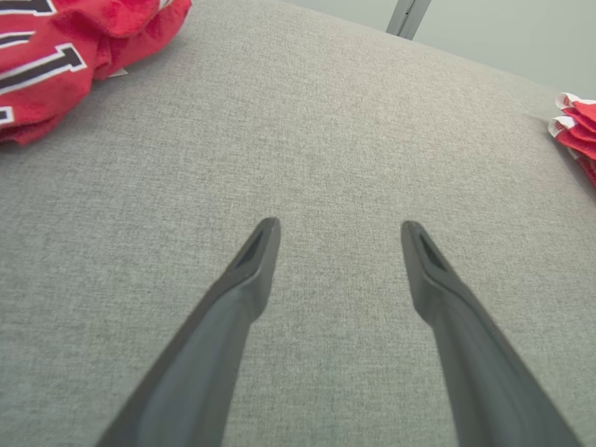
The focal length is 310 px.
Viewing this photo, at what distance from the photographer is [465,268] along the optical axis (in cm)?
18.2

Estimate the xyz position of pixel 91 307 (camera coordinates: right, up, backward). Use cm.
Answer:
(-8.8, -3.6, -13.8)

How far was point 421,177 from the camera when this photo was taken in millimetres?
214

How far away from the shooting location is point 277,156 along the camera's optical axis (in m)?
0.196

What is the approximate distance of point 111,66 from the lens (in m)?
0.188

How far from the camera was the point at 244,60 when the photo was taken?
247 millimetres

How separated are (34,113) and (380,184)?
19.2 centimetres

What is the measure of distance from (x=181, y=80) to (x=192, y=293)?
0.153 meters

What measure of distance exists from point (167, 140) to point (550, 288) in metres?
0.268

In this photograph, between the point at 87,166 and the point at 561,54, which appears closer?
the point at 87,166

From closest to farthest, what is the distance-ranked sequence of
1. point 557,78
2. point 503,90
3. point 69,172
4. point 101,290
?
point 101,290 < point 69,172 < point 503,90 < point 557,78

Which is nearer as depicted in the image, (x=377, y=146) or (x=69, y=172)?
(x=69, y=172)

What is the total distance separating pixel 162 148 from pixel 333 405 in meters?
0.165

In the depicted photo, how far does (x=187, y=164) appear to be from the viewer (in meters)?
0.180

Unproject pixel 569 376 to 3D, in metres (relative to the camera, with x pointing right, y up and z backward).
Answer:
(0.168, -0.096, -0.168)

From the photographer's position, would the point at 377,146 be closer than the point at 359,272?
No

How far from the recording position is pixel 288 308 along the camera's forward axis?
0.502ft

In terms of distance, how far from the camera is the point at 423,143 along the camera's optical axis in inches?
9.32

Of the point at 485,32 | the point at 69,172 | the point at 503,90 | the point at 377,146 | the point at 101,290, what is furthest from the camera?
the point at 485,32

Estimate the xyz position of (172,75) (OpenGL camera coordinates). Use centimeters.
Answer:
(-8.8, 10.4, -21.7)

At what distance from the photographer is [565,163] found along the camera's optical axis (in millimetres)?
273

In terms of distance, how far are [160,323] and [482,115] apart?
328mm

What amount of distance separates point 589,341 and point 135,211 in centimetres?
28.9
